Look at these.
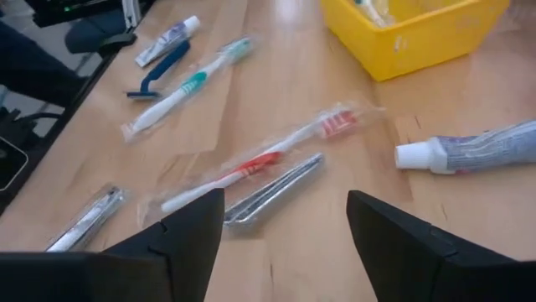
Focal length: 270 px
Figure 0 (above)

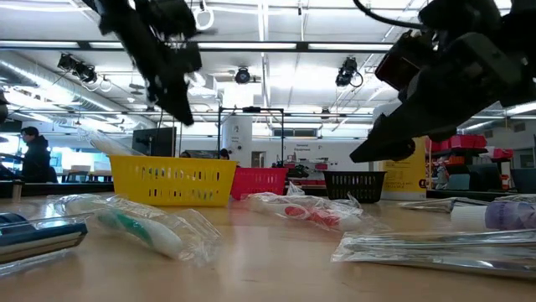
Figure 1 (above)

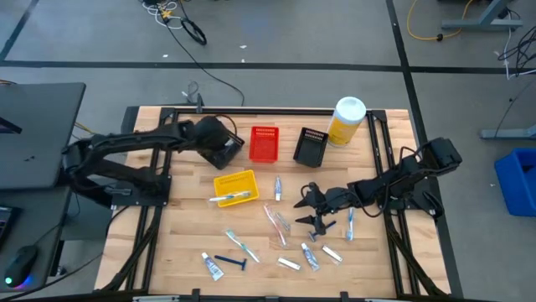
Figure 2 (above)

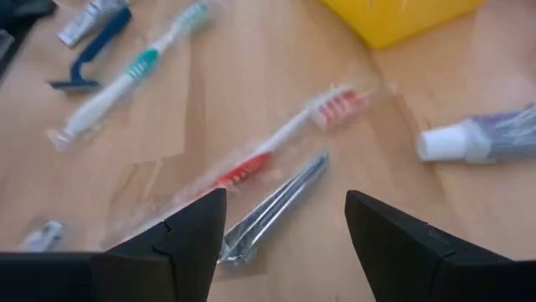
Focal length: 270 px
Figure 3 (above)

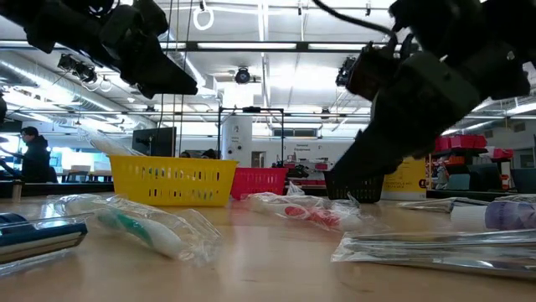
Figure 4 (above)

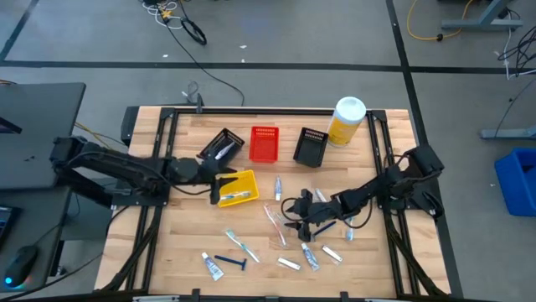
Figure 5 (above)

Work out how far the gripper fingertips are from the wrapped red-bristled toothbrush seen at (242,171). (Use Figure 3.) 6 cm
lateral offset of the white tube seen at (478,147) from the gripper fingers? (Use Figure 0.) right by 11 cm
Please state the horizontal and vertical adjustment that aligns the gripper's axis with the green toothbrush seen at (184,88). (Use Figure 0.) left by 10 cm, up by 2 cm
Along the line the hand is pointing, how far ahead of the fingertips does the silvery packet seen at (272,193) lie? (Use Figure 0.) 7 cm
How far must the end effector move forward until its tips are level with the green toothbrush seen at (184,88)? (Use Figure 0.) 20 cm
